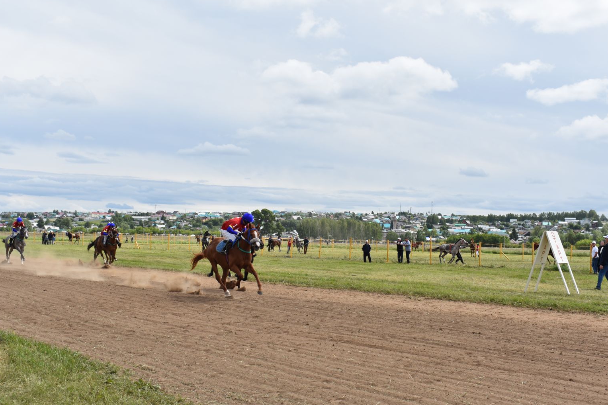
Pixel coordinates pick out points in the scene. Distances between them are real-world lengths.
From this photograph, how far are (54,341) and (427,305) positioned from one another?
9.67 meters

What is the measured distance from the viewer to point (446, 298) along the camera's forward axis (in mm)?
16658

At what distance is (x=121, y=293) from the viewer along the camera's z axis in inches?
644

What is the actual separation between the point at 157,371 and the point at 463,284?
49.4 feet

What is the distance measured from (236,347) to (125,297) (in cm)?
714

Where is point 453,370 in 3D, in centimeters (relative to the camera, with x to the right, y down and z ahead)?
(232, 261, 826)

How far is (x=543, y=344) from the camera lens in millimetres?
10064

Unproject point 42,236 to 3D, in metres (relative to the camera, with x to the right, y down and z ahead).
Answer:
(-26.84, 3.56, 54.45)

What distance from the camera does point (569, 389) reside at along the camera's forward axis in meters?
7.38

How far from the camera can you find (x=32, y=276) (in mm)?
20745

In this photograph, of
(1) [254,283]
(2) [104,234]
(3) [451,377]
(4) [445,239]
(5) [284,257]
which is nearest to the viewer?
(3) [451,377]

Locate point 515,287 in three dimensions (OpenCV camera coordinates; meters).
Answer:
(7.97, 3.19, 20.04)

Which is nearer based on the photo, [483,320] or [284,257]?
[483,320]

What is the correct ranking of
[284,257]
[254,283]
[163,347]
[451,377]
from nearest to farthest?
[451,377] < [163,347] < [254,283] < [284,257]

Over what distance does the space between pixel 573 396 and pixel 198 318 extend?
7963 mm

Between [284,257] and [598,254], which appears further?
[284,257]

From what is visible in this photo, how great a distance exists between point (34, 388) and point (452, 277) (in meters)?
19.8

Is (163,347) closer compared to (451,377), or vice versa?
(451,377)

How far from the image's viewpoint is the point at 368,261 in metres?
34.2

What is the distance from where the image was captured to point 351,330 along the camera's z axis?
11106 mm

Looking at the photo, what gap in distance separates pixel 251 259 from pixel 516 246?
5335 cm

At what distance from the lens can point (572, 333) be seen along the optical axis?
11.1 meters

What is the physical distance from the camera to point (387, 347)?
966 cm
